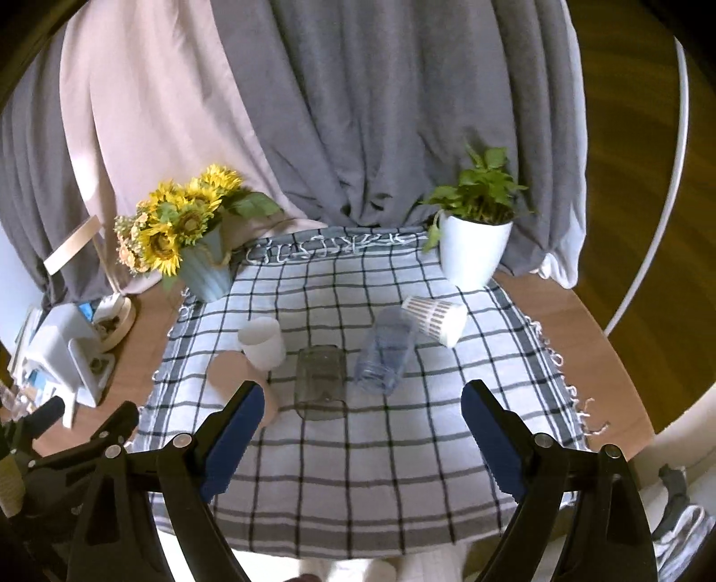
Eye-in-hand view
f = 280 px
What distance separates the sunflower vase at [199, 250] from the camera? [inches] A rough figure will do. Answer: 17 in or so.
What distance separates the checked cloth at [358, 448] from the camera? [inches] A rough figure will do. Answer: 13 in or so.
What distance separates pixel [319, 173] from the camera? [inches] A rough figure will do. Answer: 20 in or so.
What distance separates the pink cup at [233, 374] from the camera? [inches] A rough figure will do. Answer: 11 in or so.
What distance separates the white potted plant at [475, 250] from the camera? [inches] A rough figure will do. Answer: 18 in or so.
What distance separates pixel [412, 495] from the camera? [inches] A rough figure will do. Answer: 11 in or so.
